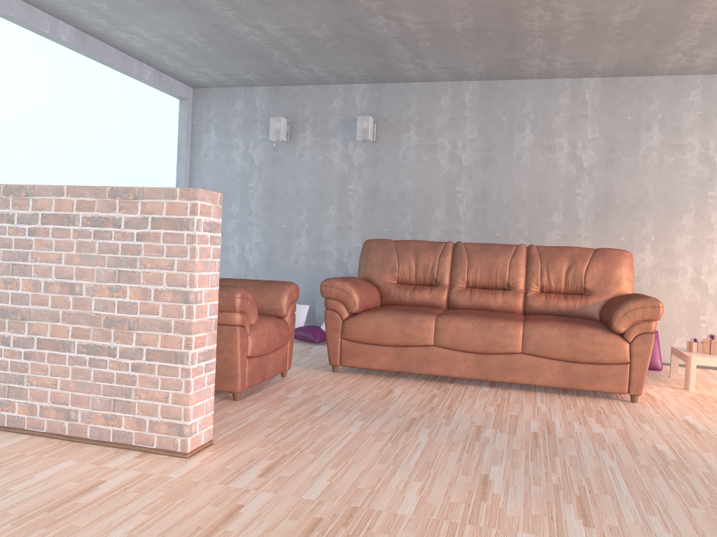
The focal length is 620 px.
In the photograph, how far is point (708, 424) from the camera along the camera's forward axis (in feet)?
11.0

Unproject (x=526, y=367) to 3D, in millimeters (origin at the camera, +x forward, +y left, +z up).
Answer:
(3932, -1062, -627)

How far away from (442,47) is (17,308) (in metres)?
3.59

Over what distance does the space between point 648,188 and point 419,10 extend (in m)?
2.62

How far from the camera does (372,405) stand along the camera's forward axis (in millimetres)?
3421

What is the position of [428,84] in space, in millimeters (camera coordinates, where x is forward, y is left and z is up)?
(5828, -654, 1725)

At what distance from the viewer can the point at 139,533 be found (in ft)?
5.85

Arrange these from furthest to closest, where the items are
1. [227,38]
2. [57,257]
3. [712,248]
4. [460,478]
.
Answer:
[712,248] > [227,38] > [57,257] > [460,478]

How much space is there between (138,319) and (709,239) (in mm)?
4726

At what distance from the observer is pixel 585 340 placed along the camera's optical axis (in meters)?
3.82

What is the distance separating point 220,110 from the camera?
6398 mm

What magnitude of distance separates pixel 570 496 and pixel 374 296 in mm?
2594

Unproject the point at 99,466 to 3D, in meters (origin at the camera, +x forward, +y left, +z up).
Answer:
(2.30, 0.96, -0.73)

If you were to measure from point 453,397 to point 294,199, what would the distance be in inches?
123

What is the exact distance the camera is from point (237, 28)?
464cm

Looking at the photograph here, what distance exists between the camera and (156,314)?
8.07 feet

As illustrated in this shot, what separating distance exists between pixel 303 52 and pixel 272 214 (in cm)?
172

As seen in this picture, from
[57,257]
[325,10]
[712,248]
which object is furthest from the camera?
[712,248]

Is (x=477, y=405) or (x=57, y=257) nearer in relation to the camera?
(x=57, y=257)

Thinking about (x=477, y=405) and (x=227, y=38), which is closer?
(x=477, y=405)

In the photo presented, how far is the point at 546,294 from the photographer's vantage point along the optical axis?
4.55 meters

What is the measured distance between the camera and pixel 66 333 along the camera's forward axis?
257 centimetres

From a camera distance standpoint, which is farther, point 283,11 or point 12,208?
point 283,11
